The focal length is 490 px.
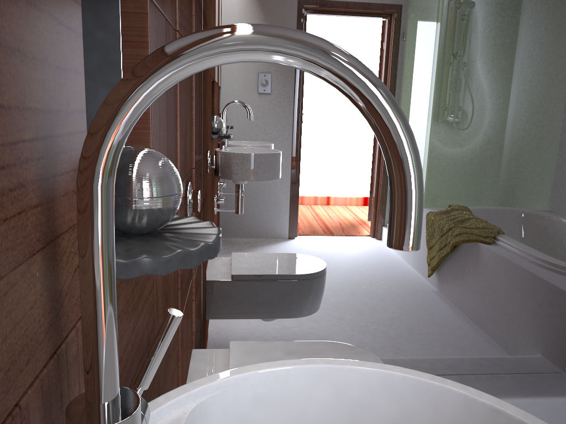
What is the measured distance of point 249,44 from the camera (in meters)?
0.24

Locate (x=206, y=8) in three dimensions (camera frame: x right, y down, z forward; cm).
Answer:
(-24, -65, 155)

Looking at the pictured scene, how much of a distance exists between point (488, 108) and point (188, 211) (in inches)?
44.9

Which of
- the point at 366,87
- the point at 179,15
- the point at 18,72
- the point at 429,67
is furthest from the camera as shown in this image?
the point at 429,67

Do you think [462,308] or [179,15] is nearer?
[179,15]

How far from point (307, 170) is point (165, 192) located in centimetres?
118

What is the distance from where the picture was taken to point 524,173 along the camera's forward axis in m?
1.77

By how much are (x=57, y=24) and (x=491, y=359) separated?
1.99 m

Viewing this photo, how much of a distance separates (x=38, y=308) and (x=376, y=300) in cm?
161

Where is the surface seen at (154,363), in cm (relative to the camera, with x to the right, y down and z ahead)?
(-9, 10, 33)

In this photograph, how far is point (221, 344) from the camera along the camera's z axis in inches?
70.8

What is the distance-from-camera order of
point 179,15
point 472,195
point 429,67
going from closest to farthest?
point 179,15
point 429,67
point 472,195

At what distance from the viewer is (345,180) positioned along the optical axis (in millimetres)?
1713

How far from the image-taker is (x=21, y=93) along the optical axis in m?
0.28

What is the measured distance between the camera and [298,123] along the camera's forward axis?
65.2 inches

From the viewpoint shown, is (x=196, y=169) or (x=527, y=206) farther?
(x=527, y=206)

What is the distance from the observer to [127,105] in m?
0.24

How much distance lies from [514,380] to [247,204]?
49.0 inches

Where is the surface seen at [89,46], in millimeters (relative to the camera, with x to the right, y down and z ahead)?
(-271, -233, 688)

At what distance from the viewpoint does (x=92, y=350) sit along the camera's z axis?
0.88 ft

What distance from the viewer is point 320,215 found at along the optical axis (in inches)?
68.1

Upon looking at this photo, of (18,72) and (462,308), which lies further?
(462,308)

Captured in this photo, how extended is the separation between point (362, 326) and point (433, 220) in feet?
1.54
